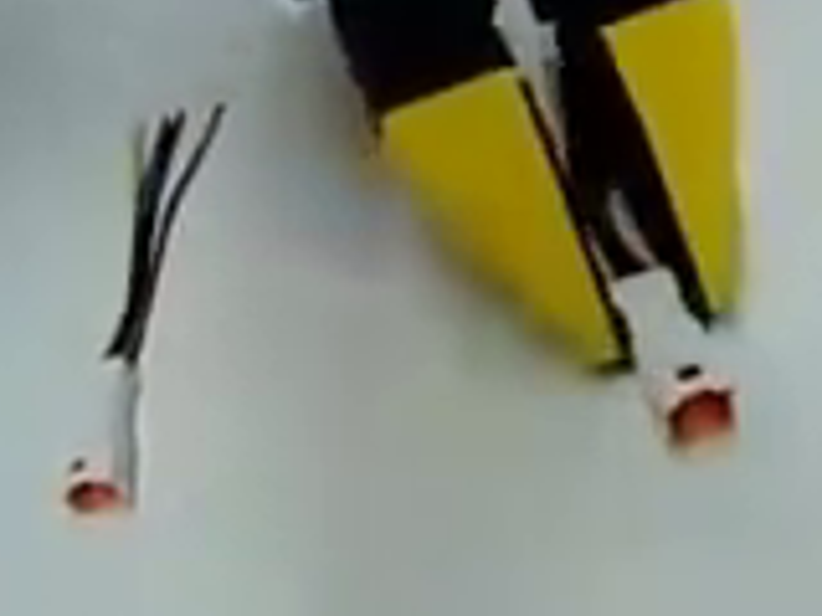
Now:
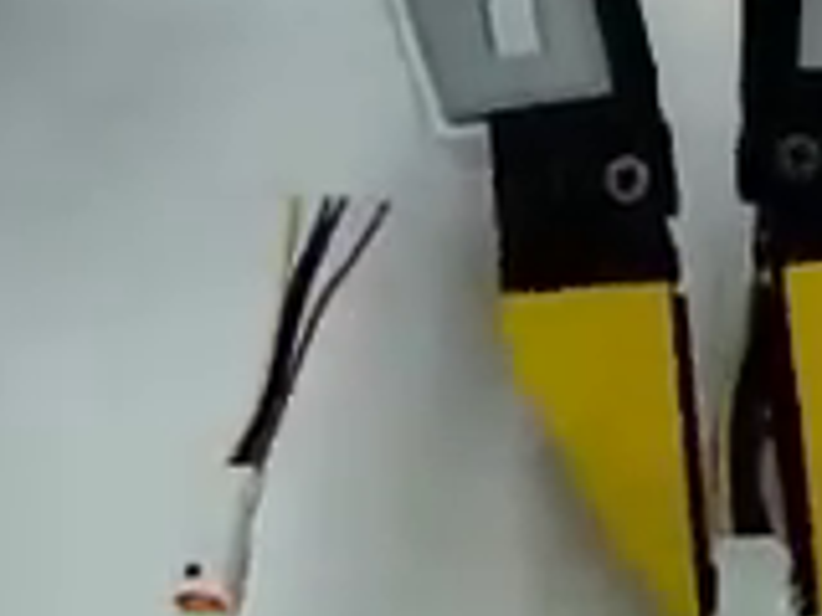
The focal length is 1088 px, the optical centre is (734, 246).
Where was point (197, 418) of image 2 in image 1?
[70, 330]
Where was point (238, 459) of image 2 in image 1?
[113, 353]
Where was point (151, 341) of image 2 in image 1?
[23, 284]
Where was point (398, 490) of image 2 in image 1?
[273, 341]
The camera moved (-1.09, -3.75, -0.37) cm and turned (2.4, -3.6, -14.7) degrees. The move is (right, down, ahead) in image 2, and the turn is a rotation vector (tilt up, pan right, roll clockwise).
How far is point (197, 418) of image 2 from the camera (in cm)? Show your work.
In image 1: (70, 330)
Lens distortion: too large to triangulate
Depth ≈ 18.0 cm
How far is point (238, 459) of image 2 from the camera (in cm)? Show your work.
In image 1: (113, 353)
Lens distortion: too large to triangulate
Depth ≈ 17.3 cm
